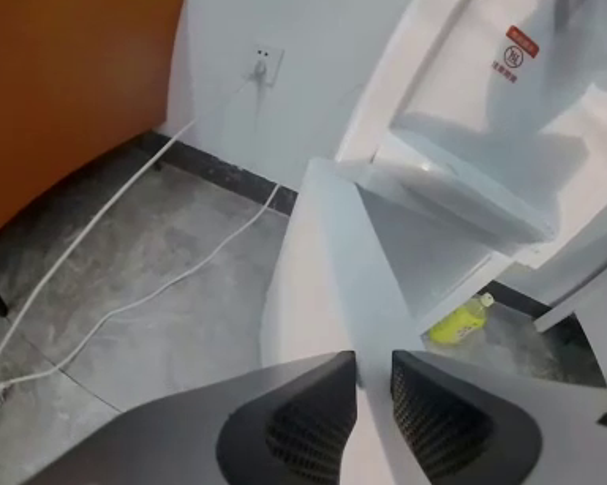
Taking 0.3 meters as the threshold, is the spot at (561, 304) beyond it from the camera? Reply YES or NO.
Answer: YES.
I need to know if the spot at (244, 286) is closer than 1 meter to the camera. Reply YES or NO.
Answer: YES.
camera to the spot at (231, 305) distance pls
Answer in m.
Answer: 0.517 meters.
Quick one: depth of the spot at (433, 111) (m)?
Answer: 0.174 meters.
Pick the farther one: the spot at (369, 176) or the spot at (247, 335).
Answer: The spot at (247, 335).
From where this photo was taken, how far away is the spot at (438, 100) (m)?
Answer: 0.168 meters.
